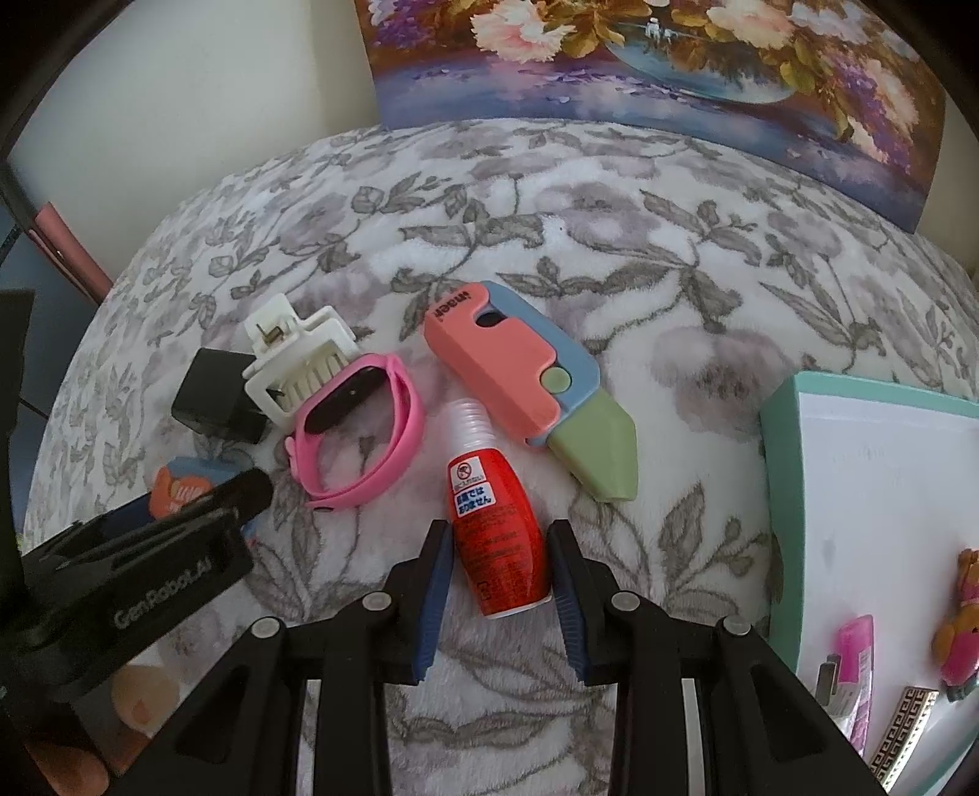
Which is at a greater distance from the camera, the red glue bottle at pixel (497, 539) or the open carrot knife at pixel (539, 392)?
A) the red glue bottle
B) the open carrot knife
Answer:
B) the open carrot knife
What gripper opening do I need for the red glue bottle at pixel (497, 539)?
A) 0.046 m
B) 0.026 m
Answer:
B) 0.026 m
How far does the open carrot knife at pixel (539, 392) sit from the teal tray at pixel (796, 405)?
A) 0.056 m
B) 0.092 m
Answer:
B) 0.092 m
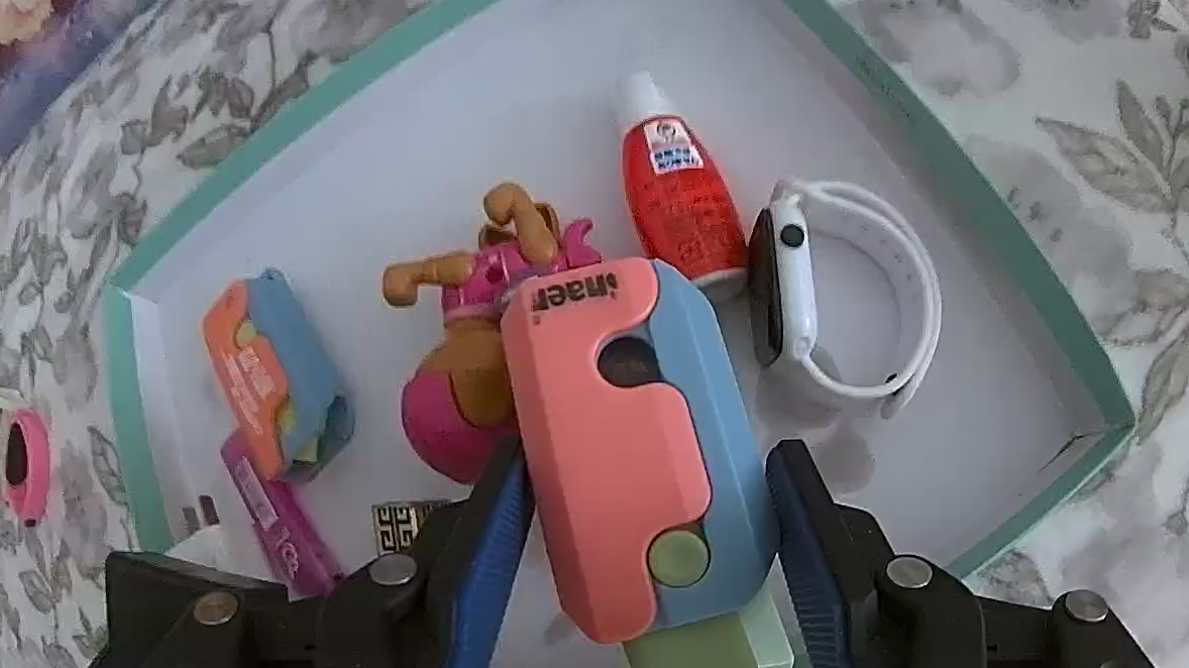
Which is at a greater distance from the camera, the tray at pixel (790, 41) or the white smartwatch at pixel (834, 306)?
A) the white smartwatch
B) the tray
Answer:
B) the tray
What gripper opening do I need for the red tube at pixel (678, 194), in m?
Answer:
0.027 m
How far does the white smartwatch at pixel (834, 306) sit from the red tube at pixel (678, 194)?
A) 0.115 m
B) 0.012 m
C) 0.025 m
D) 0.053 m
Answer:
D) 0.053 m
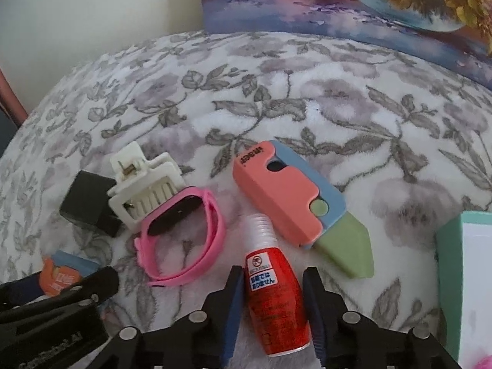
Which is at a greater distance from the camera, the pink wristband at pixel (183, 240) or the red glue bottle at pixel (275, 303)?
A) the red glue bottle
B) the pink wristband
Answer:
B) the pink wristband
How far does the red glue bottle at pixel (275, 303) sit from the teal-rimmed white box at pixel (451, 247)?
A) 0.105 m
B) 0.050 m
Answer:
A) 0.105 m
